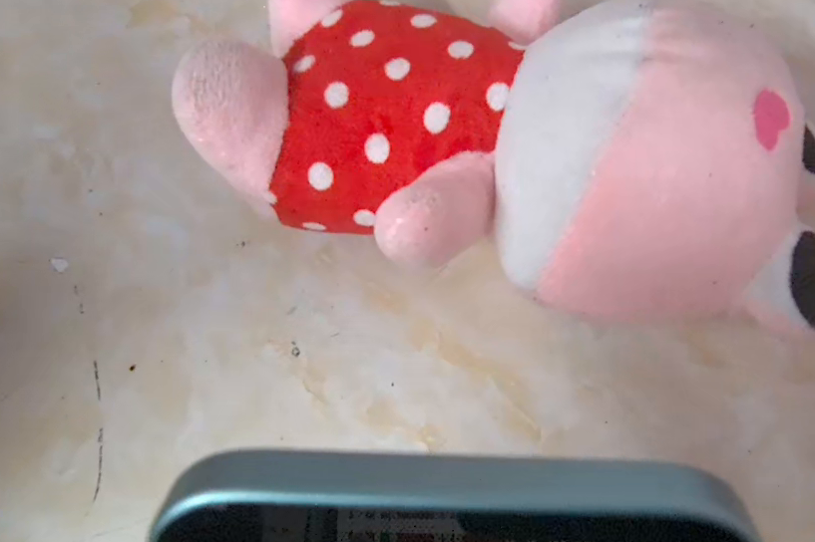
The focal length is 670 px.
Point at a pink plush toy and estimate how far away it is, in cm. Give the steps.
Pixel: (610, 137)
Endpoints: (191, 52), (802, 196)
Apparent size = sqrt((802 - 191)**2 + (196 - 52)**2) = 628 px
Actual size ~ 17.7 cm
Distance = focal length * actual size / apparent size = 670 * 17.7 / 628 = 18.9 cm
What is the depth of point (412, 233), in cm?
17.7
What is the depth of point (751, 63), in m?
0.179
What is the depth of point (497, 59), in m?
0.203
